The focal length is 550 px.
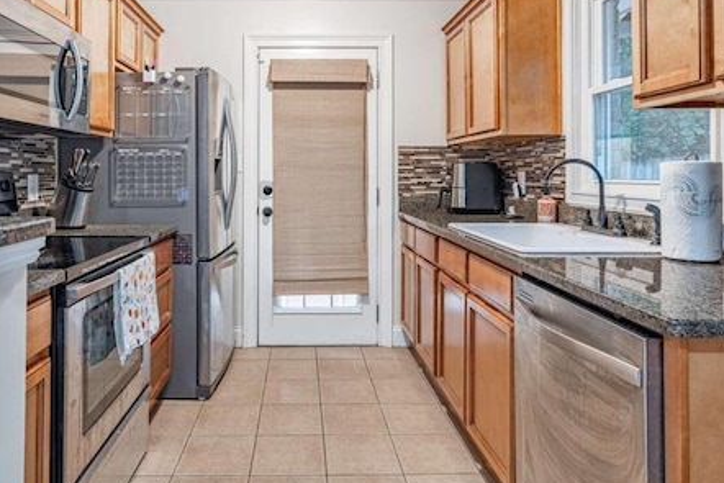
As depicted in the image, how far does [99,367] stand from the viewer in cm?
168

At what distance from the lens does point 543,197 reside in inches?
113

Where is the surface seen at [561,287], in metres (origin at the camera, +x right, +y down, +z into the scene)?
(0.48, 0.11, 1.40)

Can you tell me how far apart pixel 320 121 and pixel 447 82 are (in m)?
0.88

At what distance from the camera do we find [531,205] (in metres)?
3.13

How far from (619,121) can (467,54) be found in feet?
3.21

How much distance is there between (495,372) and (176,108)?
193 centimetres

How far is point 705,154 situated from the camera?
188 cm

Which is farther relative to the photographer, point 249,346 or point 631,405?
point 249,346

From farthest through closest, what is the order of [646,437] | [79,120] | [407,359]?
1. [407,359]
2. [79,120]
3. [646,437]

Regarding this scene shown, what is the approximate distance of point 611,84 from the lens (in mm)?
2449

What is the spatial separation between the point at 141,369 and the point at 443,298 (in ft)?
4.54

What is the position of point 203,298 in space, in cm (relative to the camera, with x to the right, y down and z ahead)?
(-83, 29, 281)

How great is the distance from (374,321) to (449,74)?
172cm

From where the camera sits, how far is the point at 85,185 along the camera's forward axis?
2.50 m

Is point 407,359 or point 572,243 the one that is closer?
point 572,243

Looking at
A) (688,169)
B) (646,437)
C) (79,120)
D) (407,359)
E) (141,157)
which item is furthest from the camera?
(407,359)

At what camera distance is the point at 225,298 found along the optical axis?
3.12m

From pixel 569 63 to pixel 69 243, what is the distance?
2368 millimetres

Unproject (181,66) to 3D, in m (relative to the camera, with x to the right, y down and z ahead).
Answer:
(-1.23, -1.18, 3.53)

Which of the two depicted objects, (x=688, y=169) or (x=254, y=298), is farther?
(x=254, y=298)

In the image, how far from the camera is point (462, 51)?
3213 millimetres

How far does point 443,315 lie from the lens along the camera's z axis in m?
2.69
